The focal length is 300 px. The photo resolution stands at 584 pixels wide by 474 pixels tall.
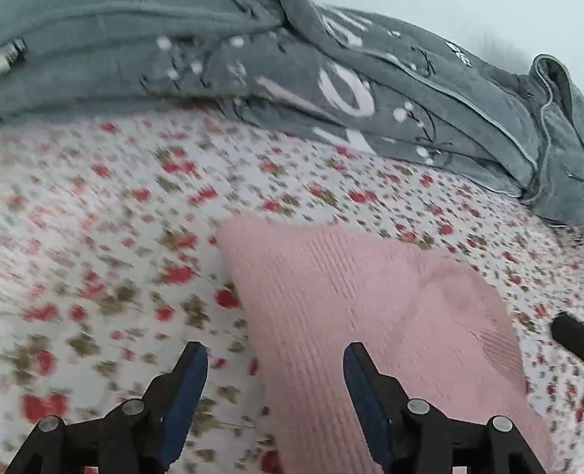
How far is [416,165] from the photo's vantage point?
0.466 metres

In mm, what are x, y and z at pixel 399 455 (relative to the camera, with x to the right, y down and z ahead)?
(28, 53, 58)

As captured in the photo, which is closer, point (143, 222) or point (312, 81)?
point (143, 222)

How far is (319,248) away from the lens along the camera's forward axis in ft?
0.691

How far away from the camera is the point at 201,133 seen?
39.3 cm

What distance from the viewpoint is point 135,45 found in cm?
30.7

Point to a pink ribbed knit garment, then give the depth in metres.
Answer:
(378, 324), 0.174 metres

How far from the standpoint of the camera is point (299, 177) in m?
0.370

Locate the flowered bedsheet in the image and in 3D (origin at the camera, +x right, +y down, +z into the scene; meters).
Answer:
(59, 250), at (-0.211, 0.006, 0.216)

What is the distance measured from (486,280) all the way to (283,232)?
0.278 metres

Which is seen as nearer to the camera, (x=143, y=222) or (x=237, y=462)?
(x=237, y=462)

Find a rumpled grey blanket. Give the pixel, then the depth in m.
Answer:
(231, 59), 0.347 m

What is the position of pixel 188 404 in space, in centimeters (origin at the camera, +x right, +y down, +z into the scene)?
(-3.3, 5.3, 8.2)

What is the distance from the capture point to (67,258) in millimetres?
214

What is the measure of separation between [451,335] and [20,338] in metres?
0.322

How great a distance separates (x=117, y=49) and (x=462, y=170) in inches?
22.87

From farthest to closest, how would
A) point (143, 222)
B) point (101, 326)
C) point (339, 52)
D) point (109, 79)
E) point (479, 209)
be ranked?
point (479, 209) → point (339, 52) → point (109, 79) → point (143, 222) → point (101, 326)

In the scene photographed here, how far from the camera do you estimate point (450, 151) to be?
0.469 metres

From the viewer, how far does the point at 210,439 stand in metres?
0.152

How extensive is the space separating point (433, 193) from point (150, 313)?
0.415 meters
